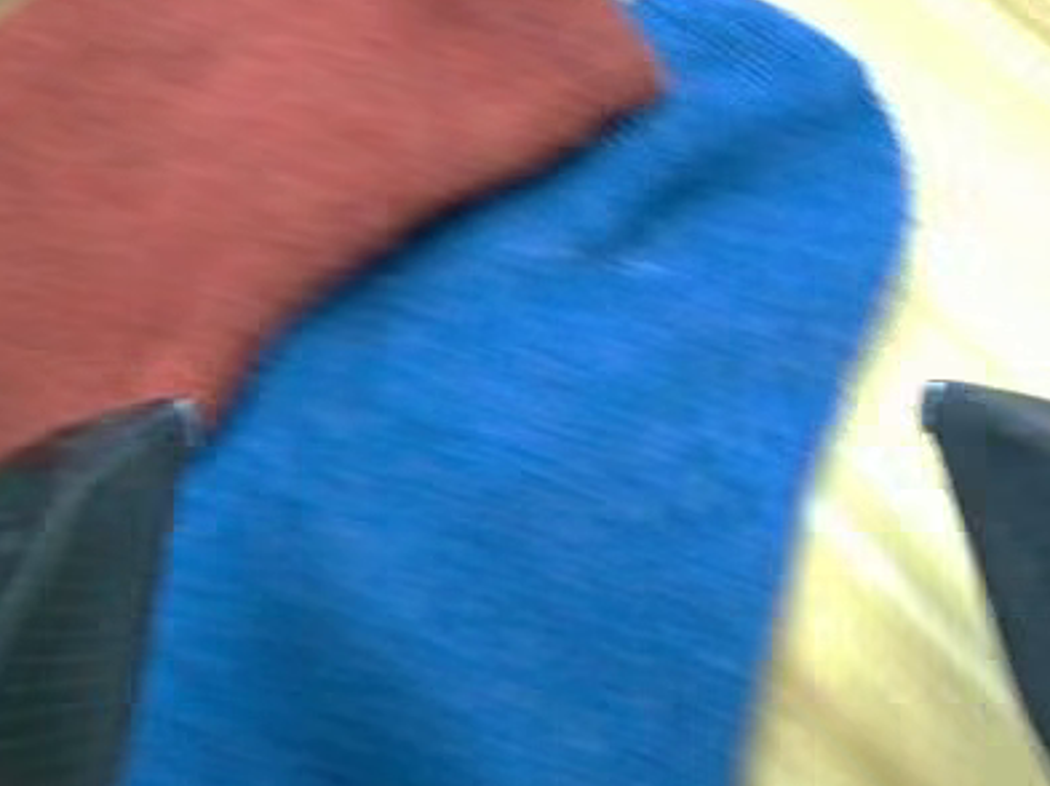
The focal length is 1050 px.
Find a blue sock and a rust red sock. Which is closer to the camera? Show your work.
Blue sock: at (487, 519), depth ≈ 12.7 cm
Rust red sock: at (351, 22), depth ≈ 16.2 cm
Depths: 12.7 < 16.2
Answer: blue sock
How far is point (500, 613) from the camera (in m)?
0.122
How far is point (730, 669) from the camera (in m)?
0.122
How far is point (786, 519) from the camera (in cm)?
13.0
